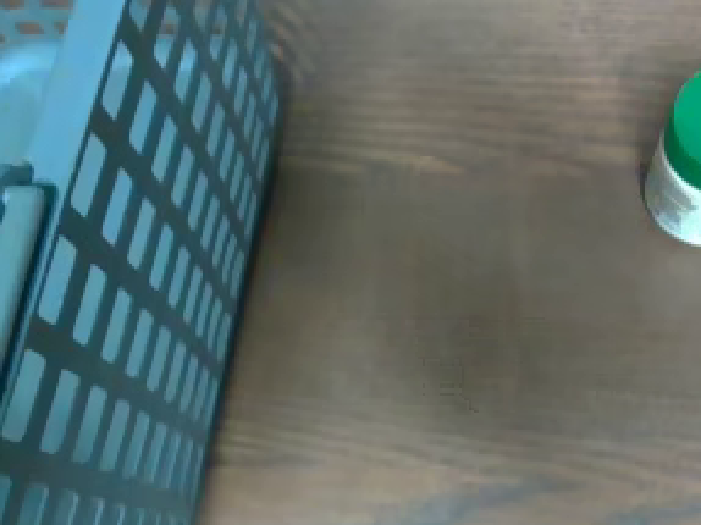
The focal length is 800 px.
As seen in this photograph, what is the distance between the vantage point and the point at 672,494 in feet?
1.31

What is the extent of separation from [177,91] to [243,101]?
9.3cm

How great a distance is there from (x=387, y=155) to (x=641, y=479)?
0.23 metres

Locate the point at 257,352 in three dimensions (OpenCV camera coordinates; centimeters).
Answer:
(-5.4, 5.3, 46.0)

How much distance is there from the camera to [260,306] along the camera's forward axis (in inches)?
18.54

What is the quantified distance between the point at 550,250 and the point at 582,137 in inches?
2.94

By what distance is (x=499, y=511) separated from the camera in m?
0.41

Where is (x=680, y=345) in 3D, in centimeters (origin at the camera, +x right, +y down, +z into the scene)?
(17.5, 4.4, 42.4)

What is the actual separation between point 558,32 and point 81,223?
0.37 m

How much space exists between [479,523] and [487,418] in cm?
5.5

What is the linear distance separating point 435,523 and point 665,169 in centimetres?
21.5

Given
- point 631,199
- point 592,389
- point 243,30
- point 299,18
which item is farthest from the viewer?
point 299,18

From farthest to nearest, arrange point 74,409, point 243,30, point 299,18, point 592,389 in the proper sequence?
point 299,18, point 592,389, point 243,30, point 74,409

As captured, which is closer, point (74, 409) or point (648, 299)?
point (74, 409)

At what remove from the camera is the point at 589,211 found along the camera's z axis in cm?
45.9

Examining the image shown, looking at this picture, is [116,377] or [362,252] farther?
[362,252]

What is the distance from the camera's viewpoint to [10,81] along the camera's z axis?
21.22 inches

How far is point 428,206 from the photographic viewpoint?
0.48m

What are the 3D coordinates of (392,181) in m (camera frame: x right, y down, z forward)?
(0.025, -0.049, 0.486)

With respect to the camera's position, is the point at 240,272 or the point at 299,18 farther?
the point at 299,18

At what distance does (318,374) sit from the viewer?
1.475 ft

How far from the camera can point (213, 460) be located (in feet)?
1.45

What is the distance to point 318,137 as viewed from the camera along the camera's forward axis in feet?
1.66
